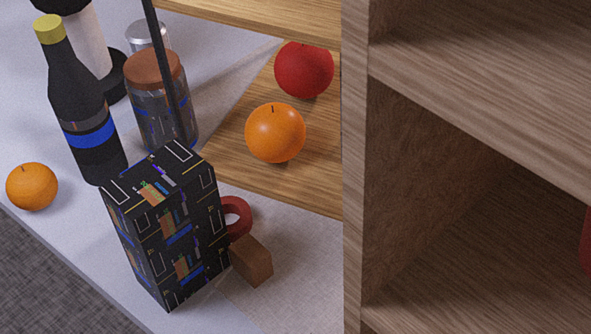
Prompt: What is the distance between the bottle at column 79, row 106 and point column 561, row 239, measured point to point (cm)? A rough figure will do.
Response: Close to 53 cm.

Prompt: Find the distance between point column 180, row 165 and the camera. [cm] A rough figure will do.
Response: Around 65 cm.

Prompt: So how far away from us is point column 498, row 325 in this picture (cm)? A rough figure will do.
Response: Estimated at 44 cm.

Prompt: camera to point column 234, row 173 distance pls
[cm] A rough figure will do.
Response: Approximately 84 cm.

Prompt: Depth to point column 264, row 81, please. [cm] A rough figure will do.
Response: That's 96 cm.

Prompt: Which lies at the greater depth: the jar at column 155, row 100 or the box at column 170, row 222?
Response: The jar, by depth.

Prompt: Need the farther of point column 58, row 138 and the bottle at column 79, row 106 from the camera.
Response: Point column 58, row 138 is more distant.

